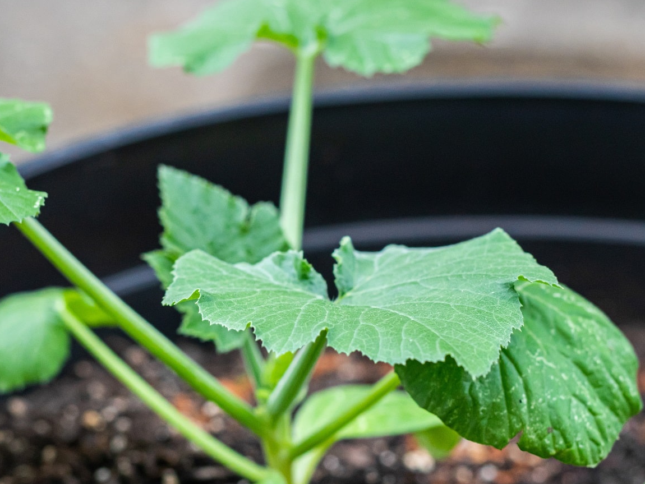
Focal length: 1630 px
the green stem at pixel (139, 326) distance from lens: 50 cm.
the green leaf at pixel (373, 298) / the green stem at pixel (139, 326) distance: 10 cm.
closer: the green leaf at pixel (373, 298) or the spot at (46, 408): The green leaf at pixel (373, 298).
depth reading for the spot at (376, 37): 58 cm.
